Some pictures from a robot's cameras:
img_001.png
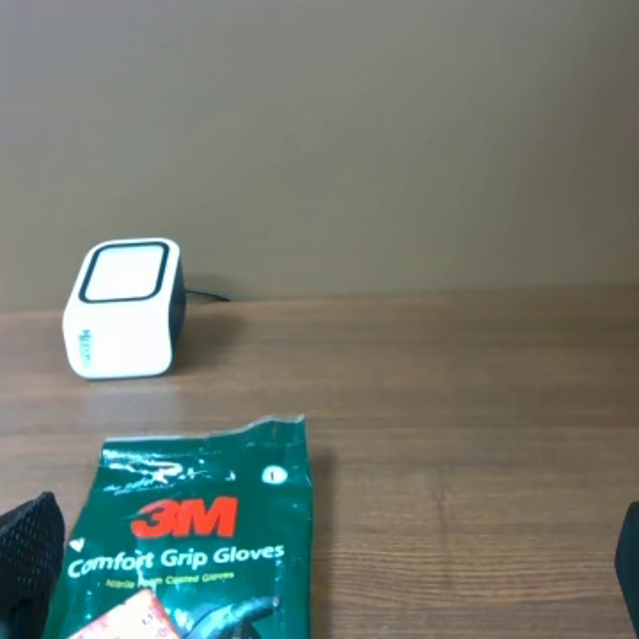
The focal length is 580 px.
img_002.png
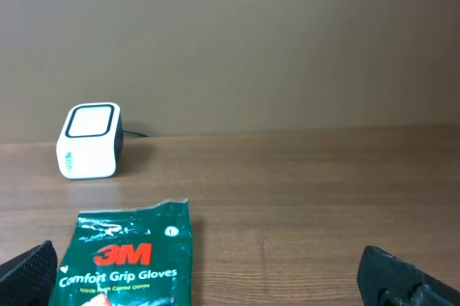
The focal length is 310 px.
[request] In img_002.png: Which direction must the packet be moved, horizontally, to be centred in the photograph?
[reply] Right.
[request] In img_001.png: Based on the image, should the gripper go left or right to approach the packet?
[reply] Left.
